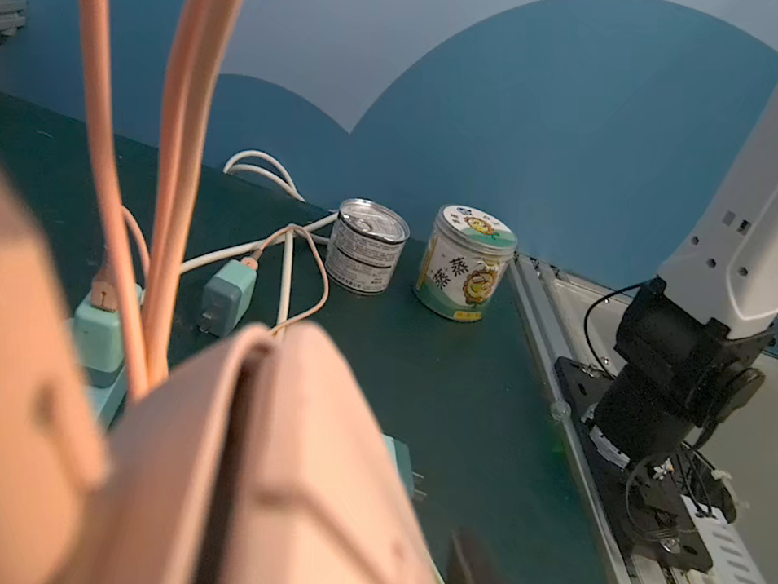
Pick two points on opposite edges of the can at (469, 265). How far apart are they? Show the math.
Physical span ≈ 7.6 cm
Opposite edges: (425, 251), (502, 276)
Apparent span = √((502 − 425)² + (276 − 251)²) = 81 px
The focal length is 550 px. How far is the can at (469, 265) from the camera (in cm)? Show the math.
Depth = focal length × physical span / apparent span = 550 × 7.6 / 81 = 51.6 cm
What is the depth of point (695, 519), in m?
0.419
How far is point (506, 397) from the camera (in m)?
0.475
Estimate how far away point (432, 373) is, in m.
0.467
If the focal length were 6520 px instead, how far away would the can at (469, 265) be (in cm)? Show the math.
Depth = focal length × physical span / apparent span = 6520 × 7.6 / 81 = 611.8 cm
